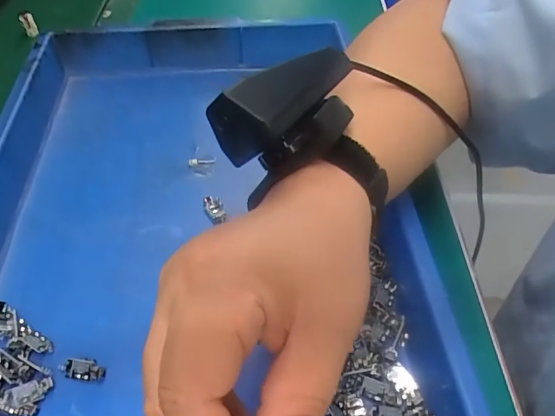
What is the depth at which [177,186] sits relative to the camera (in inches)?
13.87

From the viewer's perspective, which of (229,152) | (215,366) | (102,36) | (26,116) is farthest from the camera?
(102,36)

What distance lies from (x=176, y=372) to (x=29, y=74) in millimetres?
344

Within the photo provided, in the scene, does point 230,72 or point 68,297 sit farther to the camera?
point 230,72

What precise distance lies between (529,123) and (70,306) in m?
0.30

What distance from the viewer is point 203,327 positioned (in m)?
0.13

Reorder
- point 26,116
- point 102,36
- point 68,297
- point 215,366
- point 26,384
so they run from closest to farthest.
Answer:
point 215,366
point 26,384
point 68,297
point 26,116
point 102,36

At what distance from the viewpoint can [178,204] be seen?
1.119 ft

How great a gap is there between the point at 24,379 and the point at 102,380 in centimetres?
4.4

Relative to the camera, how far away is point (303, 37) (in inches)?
17.67

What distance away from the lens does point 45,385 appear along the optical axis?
0.24m

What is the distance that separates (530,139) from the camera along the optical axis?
276 millimetres

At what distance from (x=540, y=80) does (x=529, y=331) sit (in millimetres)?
149

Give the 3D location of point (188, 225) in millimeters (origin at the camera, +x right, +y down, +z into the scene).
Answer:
(-66, 13, 329)

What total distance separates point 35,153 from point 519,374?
388mm

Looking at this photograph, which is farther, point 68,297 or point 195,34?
point 195,34

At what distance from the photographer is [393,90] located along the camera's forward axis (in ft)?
0.81

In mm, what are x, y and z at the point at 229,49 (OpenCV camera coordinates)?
(-47, -151, 441)

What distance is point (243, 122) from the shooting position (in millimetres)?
177

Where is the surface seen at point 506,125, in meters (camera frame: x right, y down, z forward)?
(0.132, -0.048, 0.273)

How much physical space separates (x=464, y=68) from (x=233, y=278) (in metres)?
0.21

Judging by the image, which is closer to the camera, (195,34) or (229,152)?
(229,152)

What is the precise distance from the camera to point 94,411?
240 mm
